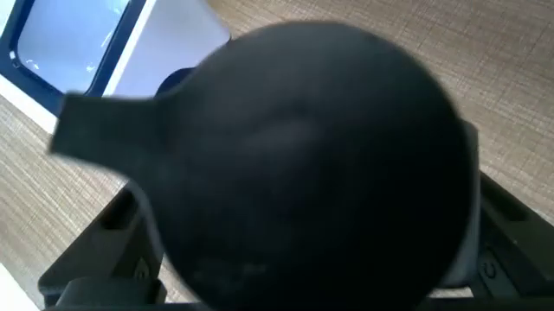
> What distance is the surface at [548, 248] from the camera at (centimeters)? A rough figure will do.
The depth is 6 centimeters.
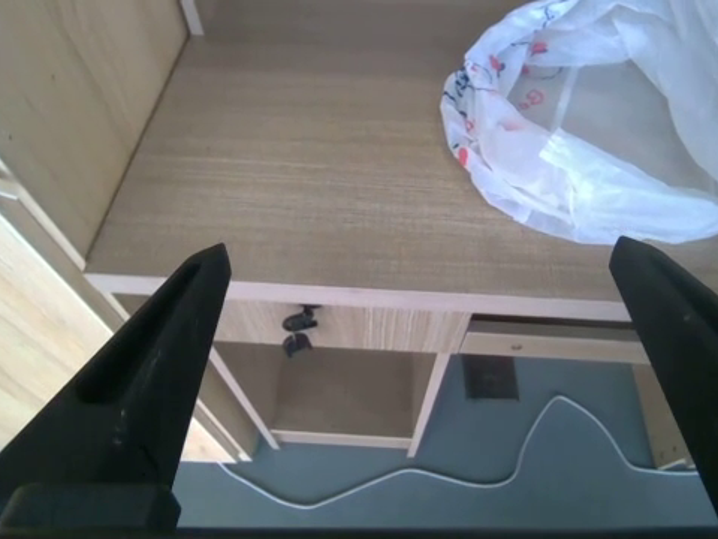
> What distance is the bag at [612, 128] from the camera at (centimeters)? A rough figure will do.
The depth is 48 centimeters.
